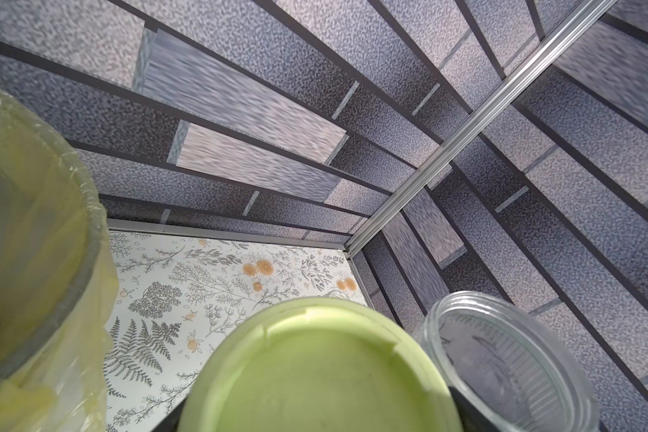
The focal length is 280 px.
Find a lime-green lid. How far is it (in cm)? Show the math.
Position in the image: (318, 403)
Opposite edges: (190, 393), (449, 393)
Span in pixels = 449 - 190 = 259 px
True span: about 7.3 cm
Distance = focal length * true span / span in pixels = 280 * 7.3 / 259 = 7.9 cm
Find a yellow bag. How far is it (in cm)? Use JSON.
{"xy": [9, 212], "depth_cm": 21.0}
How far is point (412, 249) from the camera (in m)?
0.772
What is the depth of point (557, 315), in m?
0.532
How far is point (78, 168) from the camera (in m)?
0.180
